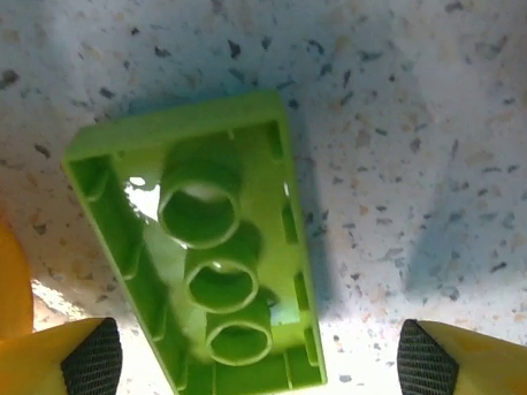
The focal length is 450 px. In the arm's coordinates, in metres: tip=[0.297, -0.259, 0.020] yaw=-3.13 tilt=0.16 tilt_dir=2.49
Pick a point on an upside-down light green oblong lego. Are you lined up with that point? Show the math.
Upside-down light green oblong lego: pixel (201, 242)
Spot straight below the gripper: (259, 342)
Error right in the image ≈ -0.010 m
Error up in the image ≈ 0.030 m
Image right, in the arm's axes = (cos(yaw), sin(yaw)) = (cos(-3.13), sin(-3.13)) = (-1.000, -0.012)
Image up, in the arm's axes = (-sin(yaw), cos(yaw)) = (0.012, -1.000)
Move = error right × image right + error up × image up = -0.010 × (-1.000, -0.012) + 0.030 × (0.012, -1.000) = (0.010, -0.030) m
Target = tip + move = (0.297, -0.259) + (0.010, -0.030) = (0.307, -0.289) m
Length of the move = √(0.010² + (-0.030)²) = 0.032 m
Lined up (within 0.02 m)? 0.032 ≥ 0.02, so no
